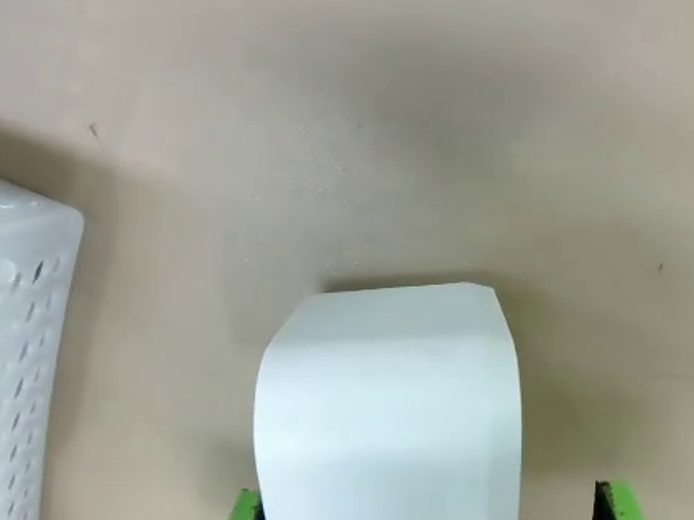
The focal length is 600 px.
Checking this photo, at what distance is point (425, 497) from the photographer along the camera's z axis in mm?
98

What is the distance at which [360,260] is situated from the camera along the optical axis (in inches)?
6.37

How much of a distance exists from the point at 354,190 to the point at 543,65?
6.2 cm

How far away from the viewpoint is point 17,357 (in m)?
0.142

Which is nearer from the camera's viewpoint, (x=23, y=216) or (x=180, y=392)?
(x=23, y=216)

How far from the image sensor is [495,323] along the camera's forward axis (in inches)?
4.53

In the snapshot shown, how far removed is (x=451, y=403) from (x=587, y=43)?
0.109 m

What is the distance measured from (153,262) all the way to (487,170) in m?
0.097

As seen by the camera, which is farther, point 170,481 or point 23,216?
point 170,481

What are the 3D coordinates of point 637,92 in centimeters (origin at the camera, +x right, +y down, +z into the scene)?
(7.9, -4.8, 14.7)

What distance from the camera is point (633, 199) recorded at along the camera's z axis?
15.3 centimetres

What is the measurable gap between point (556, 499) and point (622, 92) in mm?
127

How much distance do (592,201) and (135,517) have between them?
180mm

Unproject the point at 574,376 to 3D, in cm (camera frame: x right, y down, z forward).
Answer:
(6.7, 3.4, 16.3)

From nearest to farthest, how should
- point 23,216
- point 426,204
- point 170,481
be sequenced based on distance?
point 23,216
point 426,204
point 170,481

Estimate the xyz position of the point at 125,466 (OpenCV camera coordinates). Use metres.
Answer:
(-0.076, 0.067, 0.182)

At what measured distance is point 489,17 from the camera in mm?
148

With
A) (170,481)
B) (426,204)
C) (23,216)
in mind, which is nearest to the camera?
(23,216)

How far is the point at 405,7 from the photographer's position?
0.149 meters

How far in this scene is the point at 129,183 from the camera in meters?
0.163

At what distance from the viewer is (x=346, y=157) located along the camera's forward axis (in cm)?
15.8

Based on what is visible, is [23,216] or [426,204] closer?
[23,216]

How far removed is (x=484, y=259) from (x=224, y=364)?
0.265ft
